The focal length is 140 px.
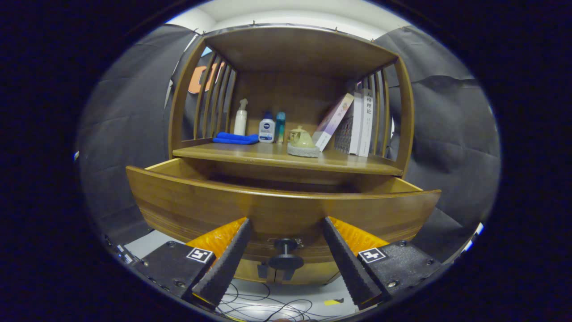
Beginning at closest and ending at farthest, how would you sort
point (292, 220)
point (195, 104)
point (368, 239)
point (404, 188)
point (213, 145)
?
point (368, 239)
point (292, 220)
point (404, 188)
point (213, 145)
point (195, 104)

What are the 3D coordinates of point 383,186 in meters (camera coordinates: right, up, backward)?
(0.227, -0.064, -0.291)

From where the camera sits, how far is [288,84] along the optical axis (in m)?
0.522

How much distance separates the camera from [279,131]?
546mm

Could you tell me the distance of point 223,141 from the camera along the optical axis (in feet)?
1.396

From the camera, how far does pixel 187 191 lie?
5.40 inches

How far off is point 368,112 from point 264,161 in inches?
14.79

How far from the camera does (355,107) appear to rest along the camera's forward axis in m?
0.396

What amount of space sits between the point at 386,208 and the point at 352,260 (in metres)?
0.124

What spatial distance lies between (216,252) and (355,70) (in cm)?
63.4

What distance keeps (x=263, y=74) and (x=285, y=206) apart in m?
0.623

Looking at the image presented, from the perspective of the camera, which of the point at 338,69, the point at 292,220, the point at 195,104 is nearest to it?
the point at 292,220

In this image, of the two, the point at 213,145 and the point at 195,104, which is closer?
the point at 213,145

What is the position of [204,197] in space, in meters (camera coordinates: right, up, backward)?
(-0.097, -0.046, -0.139)

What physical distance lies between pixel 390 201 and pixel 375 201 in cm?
2.7

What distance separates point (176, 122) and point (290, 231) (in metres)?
0.329

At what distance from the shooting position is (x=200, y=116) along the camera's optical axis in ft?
1.070

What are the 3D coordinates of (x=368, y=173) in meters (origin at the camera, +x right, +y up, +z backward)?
(0.155, -0.023, -0.253)

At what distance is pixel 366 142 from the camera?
0.413 meters

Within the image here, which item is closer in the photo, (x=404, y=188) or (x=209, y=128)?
(x=404, y=188)

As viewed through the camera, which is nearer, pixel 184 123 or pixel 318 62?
pixel 318 62

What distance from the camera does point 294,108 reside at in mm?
551

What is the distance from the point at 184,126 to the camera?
798 mm
